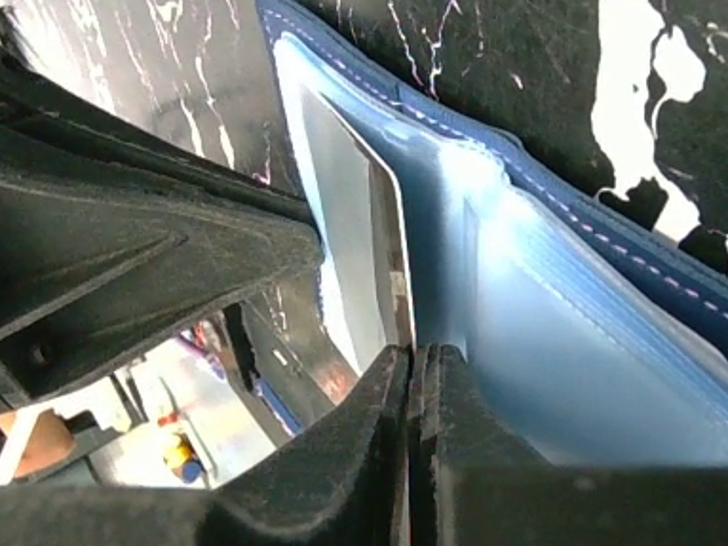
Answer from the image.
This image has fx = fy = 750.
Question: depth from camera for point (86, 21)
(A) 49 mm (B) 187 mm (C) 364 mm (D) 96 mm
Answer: C

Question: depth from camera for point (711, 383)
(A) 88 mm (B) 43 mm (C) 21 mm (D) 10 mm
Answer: A

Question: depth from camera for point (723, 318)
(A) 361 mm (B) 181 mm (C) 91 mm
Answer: C

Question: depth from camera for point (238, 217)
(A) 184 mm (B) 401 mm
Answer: A

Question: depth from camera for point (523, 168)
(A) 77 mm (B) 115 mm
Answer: B

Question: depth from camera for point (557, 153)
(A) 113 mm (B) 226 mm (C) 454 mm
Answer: A

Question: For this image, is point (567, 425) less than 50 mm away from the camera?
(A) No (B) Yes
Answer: A

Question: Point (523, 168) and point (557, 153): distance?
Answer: 6 mm

